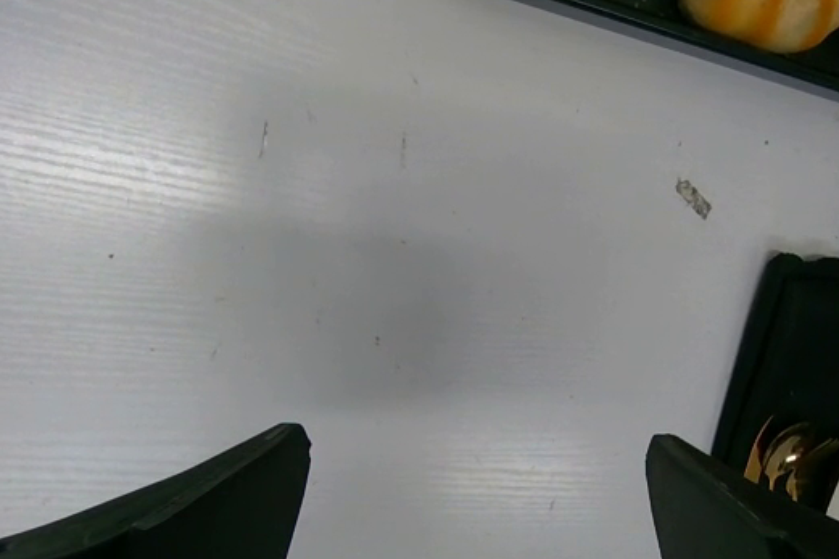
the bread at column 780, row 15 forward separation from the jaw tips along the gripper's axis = 26.8 cm
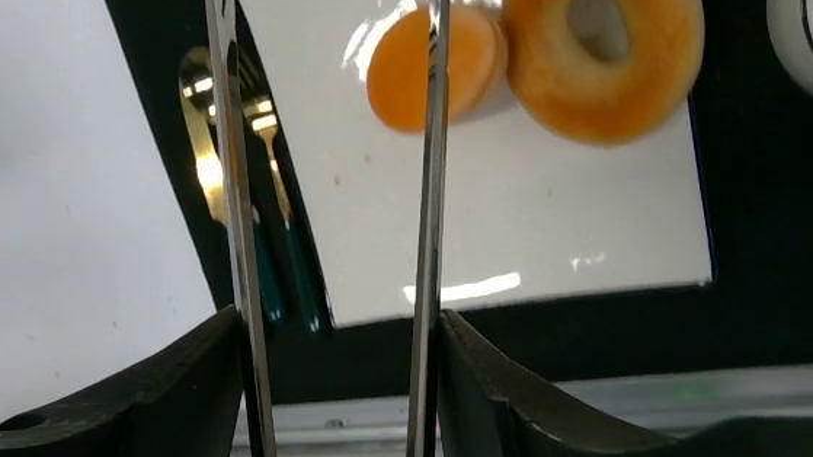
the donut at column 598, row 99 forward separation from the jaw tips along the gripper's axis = 12.8 cm
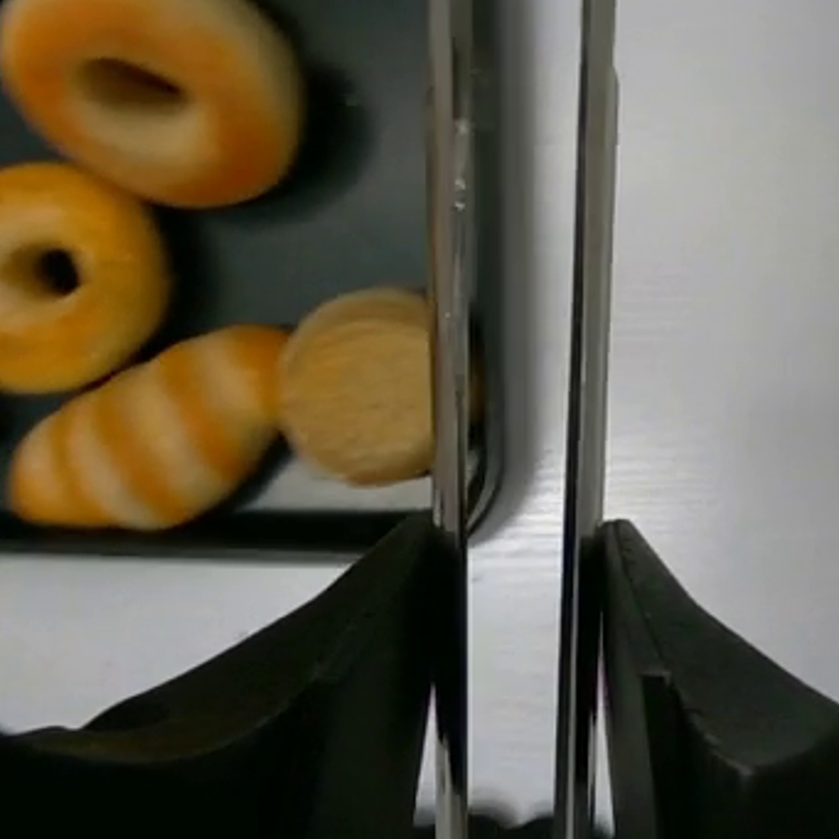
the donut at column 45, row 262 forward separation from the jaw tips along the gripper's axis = 19.8 cm
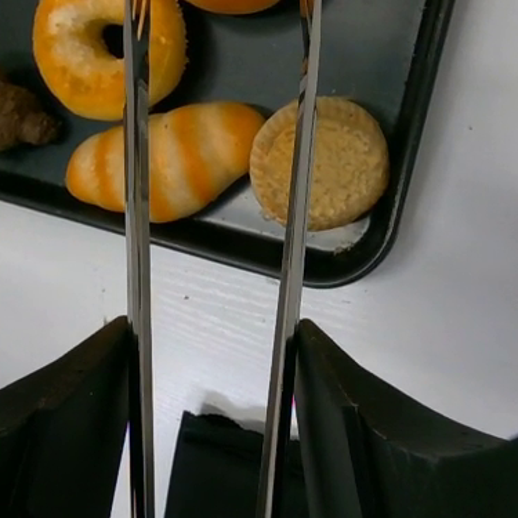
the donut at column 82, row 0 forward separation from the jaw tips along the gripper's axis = 21.6 cm
